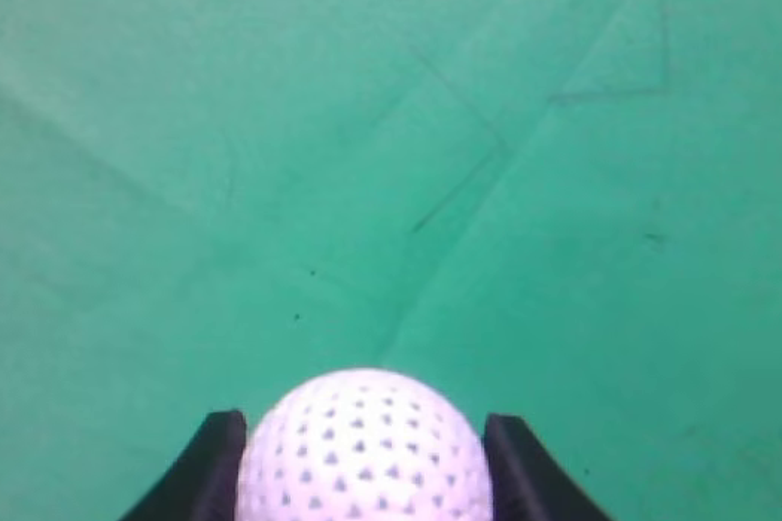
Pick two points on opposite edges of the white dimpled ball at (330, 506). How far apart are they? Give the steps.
Physical size: about 3.5 cm
Edge pixels: (237, 506), (492, 506)
Size in pixels = 492 - 237 = 255 px
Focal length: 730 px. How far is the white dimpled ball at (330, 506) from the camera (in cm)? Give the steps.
Distance from the camera = focal length * physical size / size in pixels = 730 * 3.5 / 255 = 10.0 cm
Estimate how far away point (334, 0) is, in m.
0.170
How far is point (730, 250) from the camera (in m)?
0.183
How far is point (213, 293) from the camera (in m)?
0.167
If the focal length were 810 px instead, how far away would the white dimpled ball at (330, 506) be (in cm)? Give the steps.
Distance from the camera = focal length * physical size / size in pixels = 810 * 3.5 / 255 = 11.1 cm
